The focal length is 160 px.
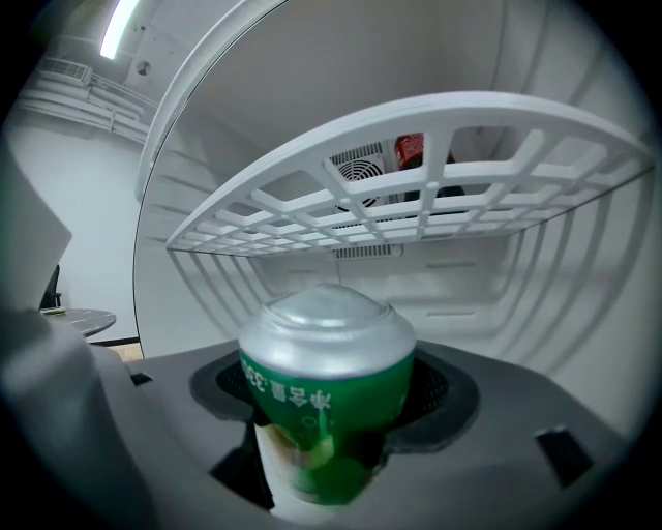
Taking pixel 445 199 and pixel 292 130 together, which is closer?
pixel 445 199

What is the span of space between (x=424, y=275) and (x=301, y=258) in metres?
0.177

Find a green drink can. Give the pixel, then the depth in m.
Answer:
(326, 393), 0.048 m

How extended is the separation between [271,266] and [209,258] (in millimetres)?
107

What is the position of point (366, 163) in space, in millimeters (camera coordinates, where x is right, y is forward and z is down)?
(49, 195, -138)

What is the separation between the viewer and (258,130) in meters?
0.216

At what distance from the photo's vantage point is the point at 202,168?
0.546 ft

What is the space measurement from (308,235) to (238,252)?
4.76 inches

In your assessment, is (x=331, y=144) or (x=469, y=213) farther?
(x=469, y=213)

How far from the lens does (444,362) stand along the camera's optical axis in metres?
0.055

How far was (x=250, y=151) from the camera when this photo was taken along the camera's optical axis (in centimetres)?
23.8

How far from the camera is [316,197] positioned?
0.068m

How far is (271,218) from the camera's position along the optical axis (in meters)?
0.084

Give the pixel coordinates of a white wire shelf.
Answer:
(415, 176)

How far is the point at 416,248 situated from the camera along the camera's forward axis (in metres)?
0.175

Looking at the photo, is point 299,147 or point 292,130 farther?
point 292,130

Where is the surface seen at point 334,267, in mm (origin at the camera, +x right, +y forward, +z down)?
(4, 220, 8)

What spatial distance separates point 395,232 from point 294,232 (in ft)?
0.289

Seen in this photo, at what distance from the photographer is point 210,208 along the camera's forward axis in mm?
64
